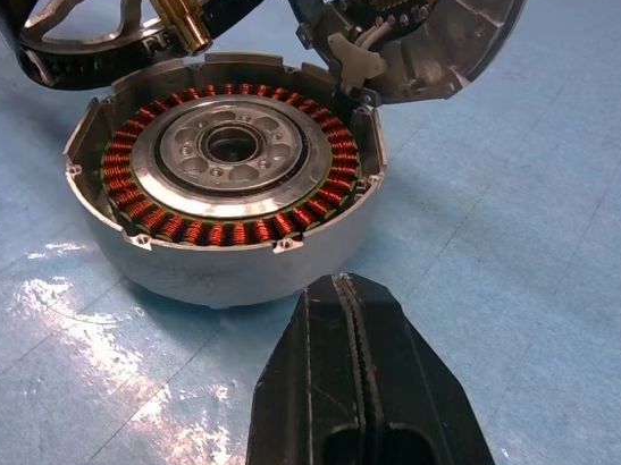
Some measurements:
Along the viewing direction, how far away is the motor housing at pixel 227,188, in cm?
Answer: Estimated at 13.5 centimeters.
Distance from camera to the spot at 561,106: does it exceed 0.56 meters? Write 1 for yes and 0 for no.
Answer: 0
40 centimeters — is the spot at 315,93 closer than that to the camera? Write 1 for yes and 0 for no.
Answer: 1
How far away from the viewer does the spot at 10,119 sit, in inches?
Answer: It's roughly 7.4 inches from the lens.
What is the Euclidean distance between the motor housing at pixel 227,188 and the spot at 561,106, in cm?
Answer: That's roughly 18.4 centimeters.
